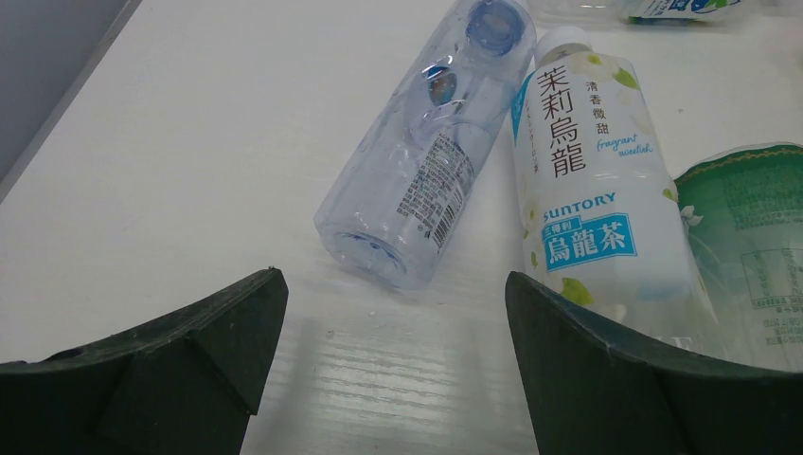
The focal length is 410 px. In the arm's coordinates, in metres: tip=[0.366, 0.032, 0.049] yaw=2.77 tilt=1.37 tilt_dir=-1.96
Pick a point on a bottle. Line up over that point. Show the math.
Bottle: pixel (388, 213)
Spot straight below the gripper: (393, 314)
Error right in the picture ≈ -0.002 m
Error up in the picture ≈ 0.022 m
Picture right, in the arm's axes = (cos(yaw), sin(yaw)) = (cos(2.77), sin(2.77)) = (-0.932, 0.363)
Picture up, in the arm's axes = (-sin(yaw), cos(yaw)) = (-0.363, -0.932)
Move = error right × picture right + error up × picture up = -0.002 × (-0.932, 0.363) + 0.022 × (-0.363, -0.932) = (-0.006, -0.021) m
Goal = tip + move = (0.366, 0.032) + (-0.006, -0.021) = (0.360, 0.011) m
Length of the move = √((-0.006)² + (-0.021)²) = 0.022 m
Lined up to begin with (within 0.02 m)? 0.022 ≥ 0.02, so no
